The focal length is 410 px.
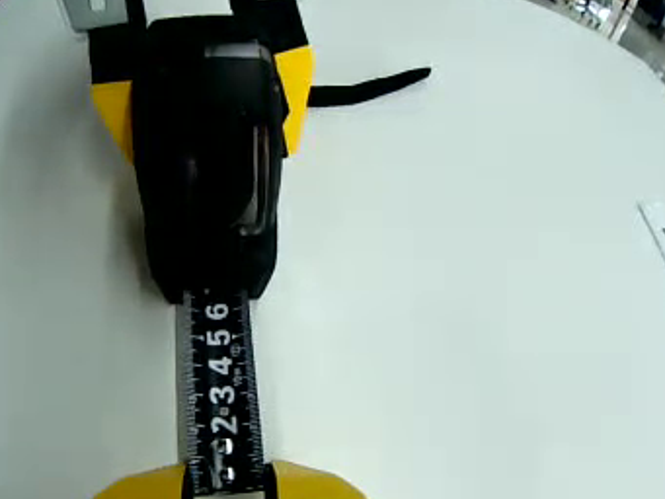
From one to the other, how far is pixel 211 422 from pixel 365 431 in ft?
0.185

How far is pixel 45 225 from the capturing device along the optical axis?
149 mm

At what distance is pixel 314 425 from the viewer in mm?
133

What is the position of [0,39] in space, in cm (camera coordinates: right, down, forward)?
(-26.8, -19.2, 23.3)

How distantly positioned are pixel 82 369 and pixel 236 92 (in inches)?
4.25

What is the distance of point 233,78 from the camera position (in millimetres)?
104

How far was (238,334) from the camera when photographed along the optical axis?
13.2 centimetres

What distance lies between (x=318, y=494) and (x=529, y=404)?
11.4 centimetres

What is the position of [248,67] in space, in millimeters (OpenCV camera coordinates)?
(-21, -51, 106)

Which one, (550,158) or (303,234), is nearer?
(303,234)

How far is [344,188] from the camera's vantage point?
197 millimetres

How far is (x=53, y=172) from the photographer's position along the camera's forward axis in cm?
16.6

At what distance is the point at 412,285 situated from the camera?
174mm

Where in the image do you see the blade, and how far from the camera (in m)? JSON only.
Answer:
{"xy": [221, 375], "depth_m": 0.118}

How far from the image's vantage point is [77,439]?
108 millimetres

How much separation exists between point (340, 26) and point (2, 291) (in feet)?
0.997

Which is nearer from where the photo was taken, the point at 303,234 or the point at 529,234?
the point at 303,234

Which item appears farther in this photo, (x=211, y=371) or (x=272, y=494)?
(x=211, y=371)
